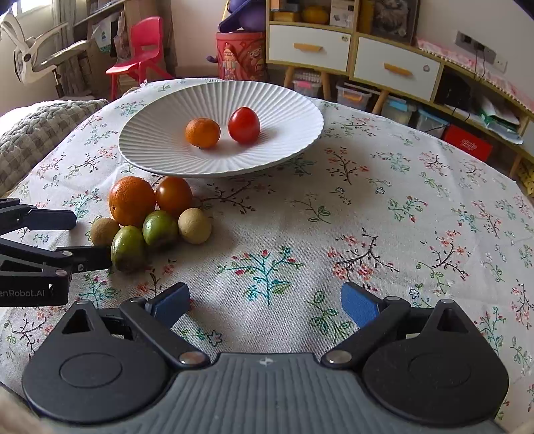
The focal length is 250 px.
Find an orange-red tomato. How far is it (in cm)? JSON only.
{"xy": [174, 195], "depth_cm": 17.8}
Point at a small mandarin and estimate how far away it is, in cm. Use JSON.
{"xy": [203, 132], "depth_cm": 22.7}
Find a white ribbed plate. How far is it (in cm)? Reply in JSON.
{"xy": [160, 150], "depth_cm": 22.0}
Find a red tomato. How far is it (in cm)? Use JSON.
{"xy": [244, 124], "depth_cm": 23.4}
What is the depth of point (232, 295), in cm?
15.3
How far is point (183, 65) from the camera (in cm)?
136.2
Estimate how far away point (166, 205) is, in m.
0.177
